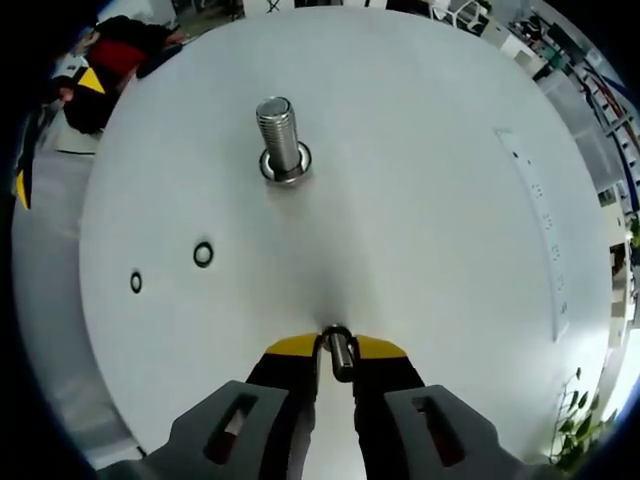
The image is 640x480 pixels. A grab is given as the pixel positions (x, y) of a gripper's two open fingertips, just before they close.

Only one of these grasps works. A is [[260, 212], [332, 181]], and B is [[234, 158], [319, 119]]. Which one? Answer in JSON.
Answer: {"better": "B", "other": "misses"}

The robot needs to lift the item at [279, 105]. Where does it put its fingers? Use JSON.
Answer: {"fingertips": [[249, 152], [315, 134]]}

